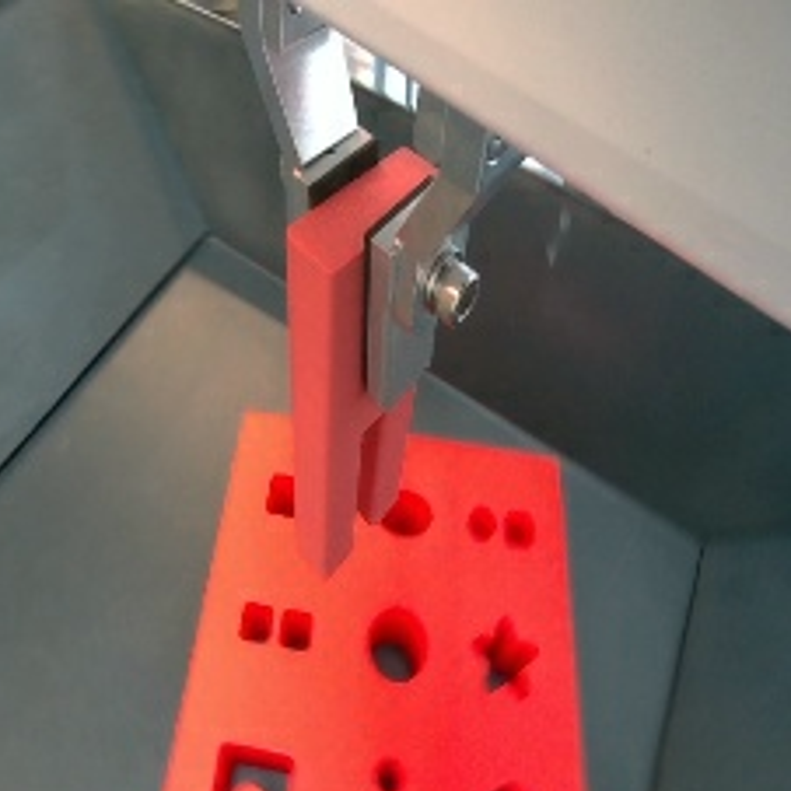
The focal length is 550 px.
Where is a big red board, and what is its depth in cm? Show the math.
Position in the image: (404, 719)
Endpoints: (194, 656), (572, 656)
Size in pixels = 572 - 194 = 378 px
Actual size ≈ 23.0 cm
Depth = focal length · actual size / size in pixels = 550 · 23.0 / 378 = 33.5 cm
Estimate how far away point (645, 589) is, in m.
0.41
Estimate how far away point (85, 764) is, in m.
0.35
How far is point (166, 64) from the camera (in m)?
0.49
